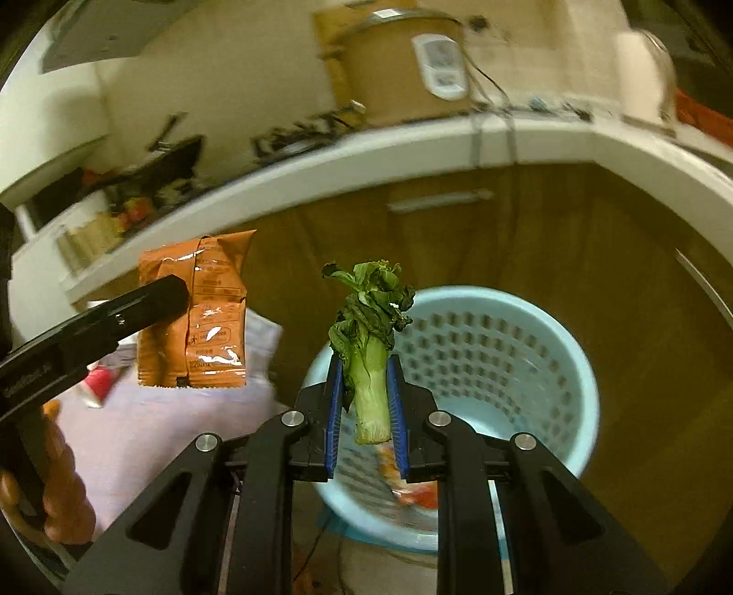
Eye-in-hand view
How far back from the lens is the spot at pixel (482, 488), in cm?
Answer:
5.1
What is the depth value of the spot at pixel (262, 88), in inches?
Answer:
27.5
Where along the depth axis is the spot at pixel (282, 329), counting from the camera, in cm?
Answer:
55.4
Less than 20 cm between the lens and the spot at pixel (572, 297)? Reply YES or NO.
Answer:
NO
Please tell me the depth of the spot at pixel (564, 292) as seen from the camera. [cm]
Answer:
43.7
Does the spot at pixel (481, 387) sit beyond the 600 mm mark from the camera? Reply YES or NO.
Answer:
NO
